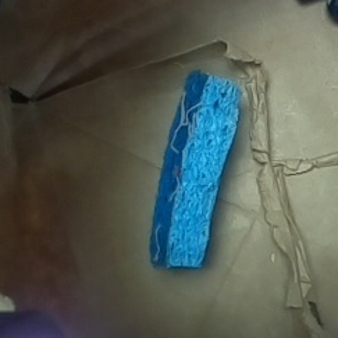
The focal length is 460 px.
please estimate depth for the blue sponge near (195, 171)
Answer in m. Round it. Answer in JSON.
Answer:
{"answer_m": 0.16}
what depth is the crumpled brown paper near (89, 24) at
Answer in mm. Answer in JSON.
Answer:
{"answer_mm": 184}
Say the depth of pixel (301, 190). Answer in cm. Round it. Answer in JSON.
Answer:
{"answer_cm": 18}
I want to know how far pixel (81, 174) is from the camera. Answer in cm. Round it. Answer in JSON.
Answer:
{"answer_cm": 20}
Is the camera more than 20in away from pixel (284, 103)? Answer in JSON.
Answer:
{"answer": false}
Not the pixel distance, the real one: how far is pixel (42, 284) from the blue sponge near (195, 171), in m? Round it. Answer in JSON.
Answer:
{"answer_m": 0.08}
